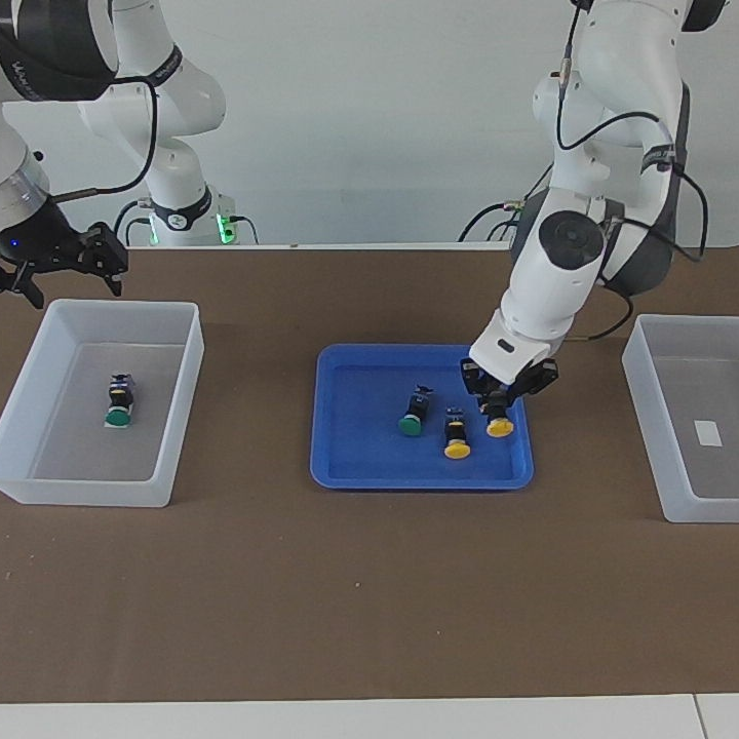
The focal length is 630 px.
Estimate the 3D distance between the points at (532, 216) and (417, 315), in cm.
44.5
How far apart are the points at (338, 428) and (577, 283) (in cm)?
47.6
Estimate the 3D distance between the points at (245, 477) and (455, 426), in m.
0.33
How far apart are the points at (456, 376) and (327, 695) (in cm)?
52.5
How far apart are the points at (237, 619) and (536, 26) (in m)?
1.47
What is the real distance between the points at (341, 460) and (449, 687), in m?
0.35
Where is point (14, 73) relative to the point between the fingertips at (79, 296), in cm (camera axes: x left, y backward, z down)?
-5.1, 22.3, -16.4
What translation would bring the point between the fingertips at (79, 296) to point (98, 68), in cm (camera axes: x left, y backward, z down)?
-11.5, 20.7, -17.6
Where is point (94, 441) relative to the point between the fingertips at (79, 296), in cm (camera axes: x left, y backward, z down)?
8.0, -21.8, 20.1
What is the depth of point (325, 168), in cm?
184.6
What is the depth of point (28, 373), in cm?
95.2
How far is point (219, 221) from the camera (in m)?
1.34
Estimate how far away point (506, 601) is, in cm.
85.2
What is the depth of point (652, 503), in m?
0.94
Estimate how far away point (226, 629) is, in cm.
82.4
